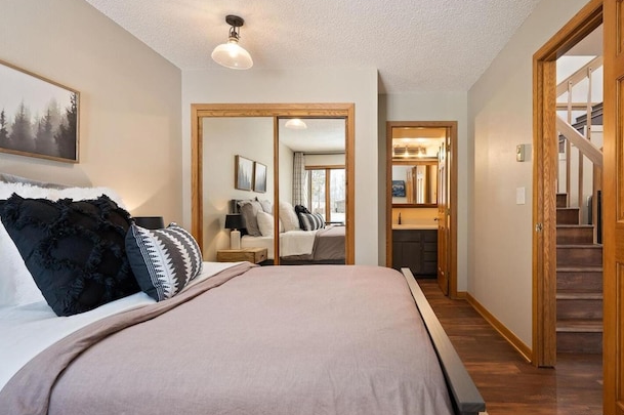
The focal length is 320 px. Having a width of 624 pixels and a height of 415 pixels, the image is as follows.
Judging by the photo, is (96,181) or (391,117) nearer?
(96,181)

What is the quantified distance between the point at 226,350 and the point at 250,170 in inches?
108

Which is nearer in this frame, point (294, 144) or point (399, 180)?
point (294, 144)

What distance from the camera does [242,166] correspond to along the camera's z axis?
343 cm

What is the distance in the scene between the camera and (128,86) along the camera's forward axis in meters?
2.60

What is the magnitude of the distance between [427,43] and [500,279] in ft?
7.03

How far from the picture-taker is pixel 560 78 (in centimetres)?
425

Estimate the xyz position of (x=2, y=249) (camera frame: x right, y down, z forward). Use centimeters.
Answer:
(-118, 16, 123)

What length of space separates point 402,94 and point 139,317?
3.75 m

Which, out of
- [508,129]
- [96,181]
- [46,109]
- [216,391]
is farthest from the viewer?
[508,129]

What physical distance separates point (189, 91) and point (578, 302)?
13.2 feet

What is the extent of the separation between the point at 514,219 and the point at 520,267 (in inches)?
14.9

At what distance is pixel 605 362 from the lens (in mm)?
1489

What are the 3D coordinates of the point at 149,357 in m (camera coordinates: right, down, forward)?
(-0.42, 0.38, 0.82)

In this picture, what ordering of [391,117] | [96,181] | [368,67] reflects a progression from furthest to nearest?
[391,117] > [368,67] > [96,181]

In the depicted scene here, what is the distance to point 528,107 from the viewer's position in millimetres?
2368

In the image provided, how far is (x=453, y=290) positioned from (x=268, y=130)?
9.42 feet

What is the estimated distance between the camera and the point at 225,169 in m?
3.45

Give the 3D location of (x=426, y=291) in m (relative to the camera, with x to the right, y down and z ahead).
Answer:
(1.52, 1.11, 4.25)

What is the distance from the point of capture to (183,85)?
133 inches

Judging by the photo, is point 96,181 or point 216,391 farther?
point 96,181

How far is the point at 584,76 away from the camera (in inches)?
153

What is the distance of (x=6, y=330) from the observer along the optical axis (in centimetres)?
97
